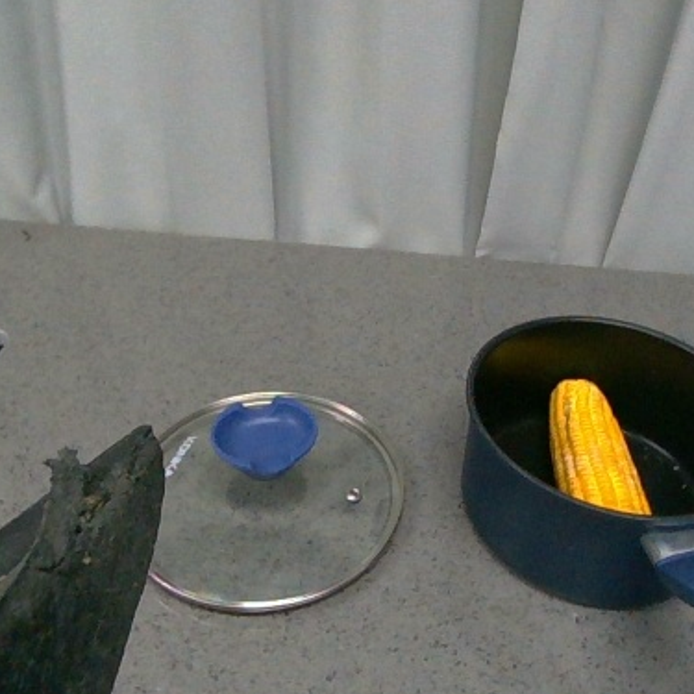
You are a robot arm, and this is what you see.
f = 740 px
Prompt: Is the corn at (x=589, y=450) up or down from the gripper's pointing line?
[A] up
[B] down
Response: B

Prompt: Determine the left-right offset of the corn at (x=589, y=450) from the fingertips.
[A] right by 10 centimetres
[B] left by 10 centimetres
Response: A

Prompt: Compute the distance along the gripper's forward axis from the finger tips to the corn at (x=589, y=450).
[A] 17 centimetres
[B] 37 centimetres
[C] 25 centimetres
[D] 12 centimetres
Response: C

